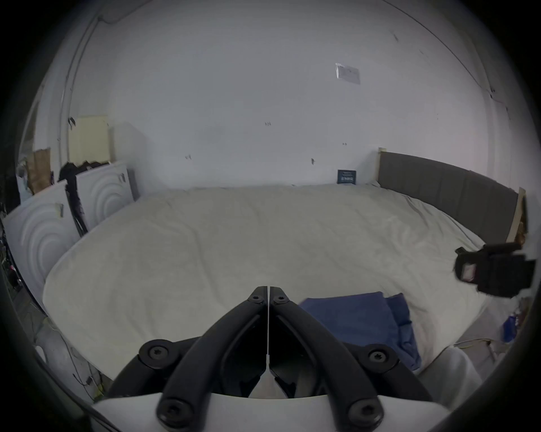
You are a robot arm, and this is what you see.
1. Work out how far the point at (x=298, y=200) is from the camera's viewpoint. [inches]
31.7
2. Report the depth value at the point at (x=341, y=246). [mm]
442
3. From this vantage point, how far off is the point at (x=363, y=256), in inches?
15.3
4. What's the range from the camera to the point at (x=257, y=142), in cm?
109.1
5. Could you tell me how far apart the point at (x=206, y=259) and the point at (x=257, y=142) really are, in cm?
96.3
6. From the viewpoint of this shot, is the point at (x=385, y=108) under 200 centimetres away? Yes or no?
yes
